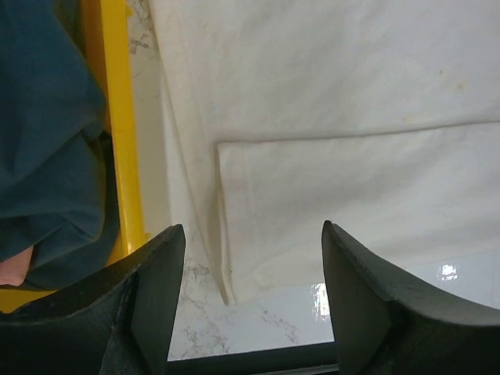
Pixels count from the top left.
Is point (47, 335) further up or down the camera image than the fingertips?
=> down
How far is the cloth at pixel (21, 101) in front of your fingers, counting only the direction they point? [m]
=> 0.079 m
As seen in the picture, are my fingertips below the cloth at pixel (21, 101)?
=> yes
